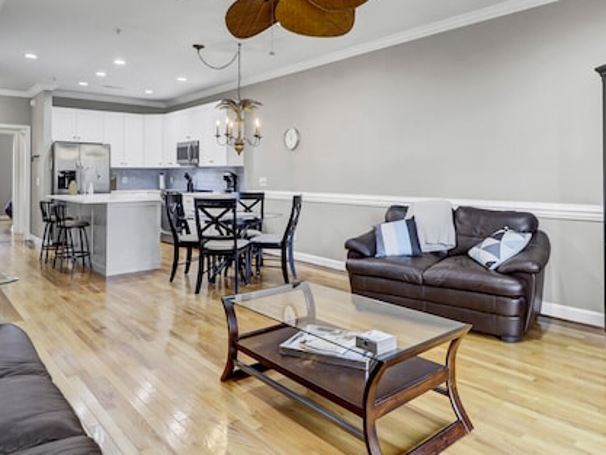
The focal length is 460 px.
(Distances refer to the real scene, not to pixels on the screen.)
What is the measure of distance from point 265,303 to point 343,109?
3603 millimetres

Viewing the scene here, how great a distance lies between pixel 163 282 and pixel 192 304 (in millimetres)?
1025

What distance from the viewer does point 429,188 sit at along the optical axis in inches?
190

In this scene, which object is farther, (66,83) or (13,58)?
(66,83)

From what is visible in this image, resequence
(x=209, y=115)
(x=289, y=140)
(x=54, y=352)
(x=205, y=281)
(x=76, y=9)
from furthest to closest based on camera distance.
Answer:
(x=209, y=115) → (x=289, y=140) → (x=205, y=281) → (x=76, y=9) → (x=54, y=352)

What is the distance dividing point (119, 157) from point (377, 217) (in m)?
5.70

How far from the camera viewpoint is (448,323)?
2332 mm

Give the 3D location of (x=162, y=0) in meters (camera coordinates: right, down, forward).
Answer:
(-1.28, -2.06, 4.04)

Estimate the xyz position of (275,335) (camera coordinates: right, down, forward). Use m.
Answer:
(-0.16, 0.63, 2.79)

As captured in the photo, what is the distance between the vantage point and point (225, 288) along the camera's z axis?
5008 millimetres

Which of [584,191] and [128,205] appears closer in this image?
[584,191]

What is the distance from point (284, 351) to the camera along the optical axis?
2.49 metres

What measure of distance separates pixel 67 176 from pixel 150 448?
6.83 meters

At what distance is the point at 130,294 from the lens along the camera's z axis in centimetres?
476

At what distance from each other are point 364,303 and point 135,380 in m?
1.44

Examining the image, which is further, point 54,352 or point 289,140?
point 289,140

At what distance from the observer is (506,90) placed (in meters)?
4.13

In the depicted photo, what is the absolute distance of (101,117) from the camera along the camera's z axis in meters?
8.49

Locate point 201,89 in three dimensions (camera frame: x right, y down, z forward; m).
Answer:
(-1.82, -2.49, 8.08)

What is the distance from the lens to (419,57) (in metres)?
4.81

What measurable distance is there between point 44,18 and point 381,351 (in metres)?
4.66

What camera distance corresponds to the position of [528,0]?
3.86m

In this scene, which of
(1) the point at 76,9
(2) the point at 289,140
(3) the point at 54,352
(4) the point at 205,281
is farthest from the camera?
(2) the point at 289,140
